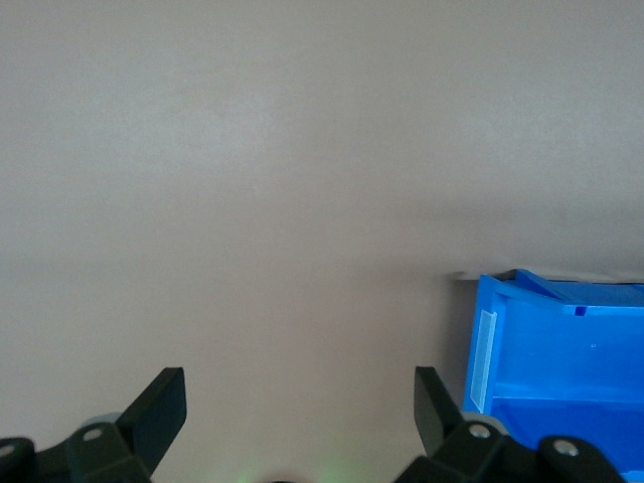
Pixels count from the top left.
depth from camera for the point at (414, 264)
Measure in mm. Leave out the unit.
599
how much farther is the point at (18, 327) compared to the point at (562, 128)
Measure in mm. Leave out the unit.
87
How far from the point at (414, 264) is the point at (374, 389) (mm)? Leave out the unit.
222
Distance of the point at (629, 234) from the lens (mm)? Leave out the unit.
580
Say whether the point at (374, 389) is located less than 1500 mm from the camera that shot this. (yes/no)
Yes.
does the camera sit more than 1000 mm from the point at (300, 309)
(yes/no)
No.
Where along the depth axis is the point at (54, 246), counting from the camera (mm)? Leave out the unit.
611
